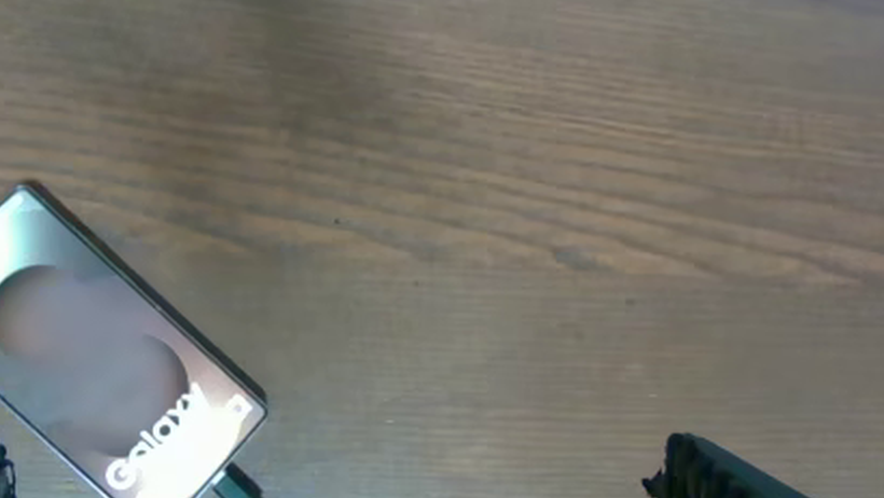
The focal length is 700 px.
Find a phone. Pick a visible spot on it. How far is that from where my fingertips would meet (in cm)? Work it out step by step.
Where the fingertips would meet: pixel (347, 475), depth ≈ 9.5 cm
Phone: pixel (54, 324), depth ≈ 32.9 cm
Forward = object depth - fingertip depth = 32.9 - 9.5 = 23.4 cm
Right of the fingertips ≈ -14.0 cm
Down from the fingertips ≈ 1.2 cm
Distance = sqrt(forward^2 + right^2 + down^2) = sqrt(23.4^2 + (-14.0)^2 + 1.2^2) = 27.3 cm
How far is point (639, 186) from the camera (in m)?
0.420
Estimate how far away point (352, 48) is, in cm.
40.3
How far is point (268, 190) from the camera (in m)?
0.375
